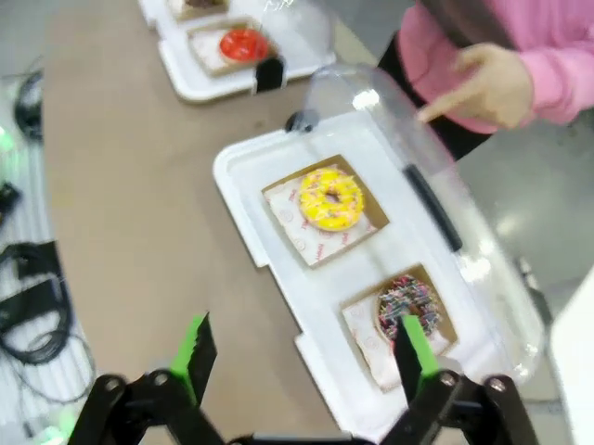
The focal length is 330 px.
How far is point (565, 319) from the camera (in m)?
0.546
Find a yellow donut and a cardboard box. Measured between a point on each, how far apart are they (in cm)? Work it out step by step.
Yellow donut: at (330, 197), depth ≈ 48.7 cm
Cardboard box: at (302, 234), depth ≈ 46.4 cm
Difference across the image ≈ 6.9 cm
Depth difference = 48.7 - 46.4 = 2.3 cm
Straight-line distance = sqrt(difference across the image^2 + depth difference^2) = sqrt(6.9^2 + 2.3^2) = 7.3 cm
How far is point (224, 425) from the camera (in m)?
0.361
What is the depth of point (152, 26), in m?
0.576
